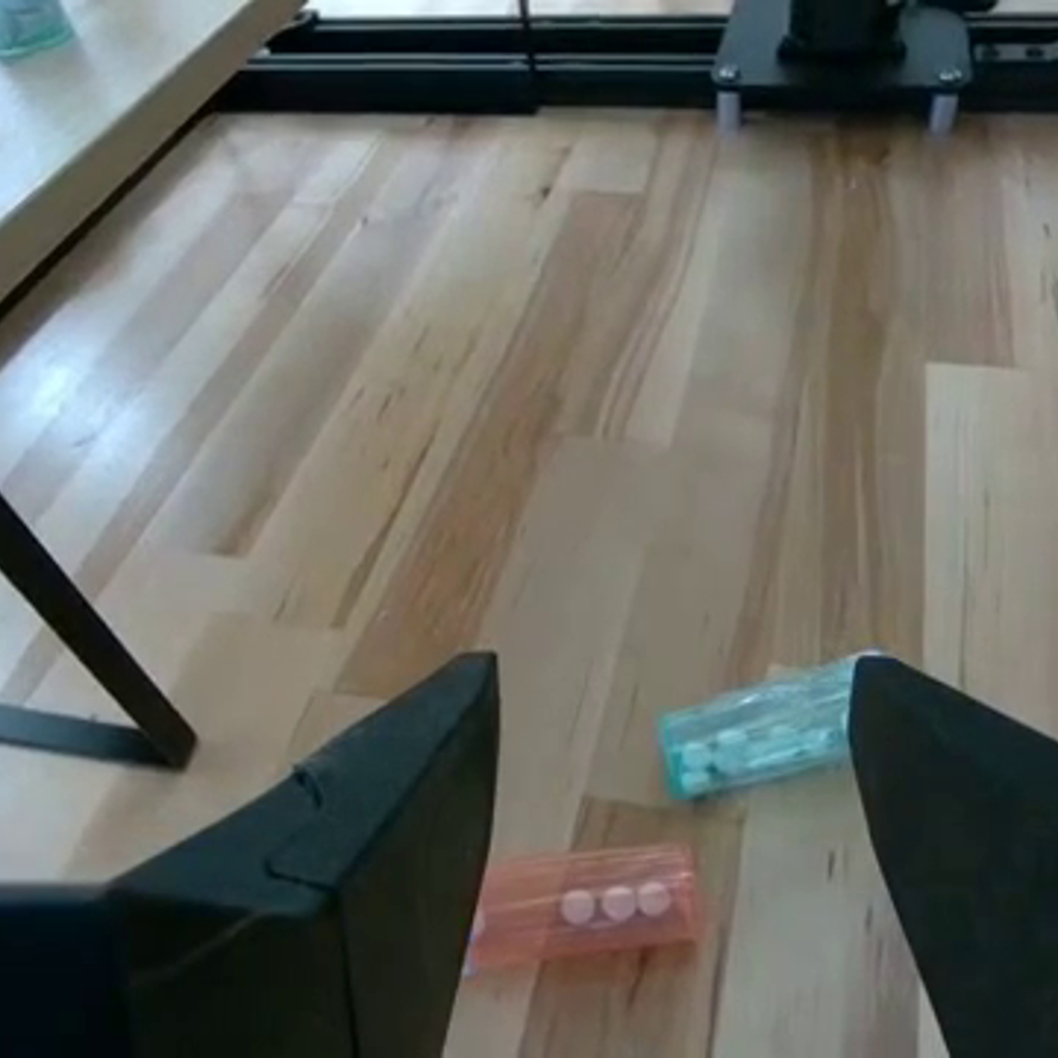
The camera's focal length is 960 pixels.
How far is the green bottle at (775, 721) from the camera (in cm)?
24.5
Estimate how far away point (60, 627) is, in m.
0.222
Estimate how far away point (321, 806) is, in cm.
6.8
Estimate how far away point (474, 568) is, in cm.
30.8
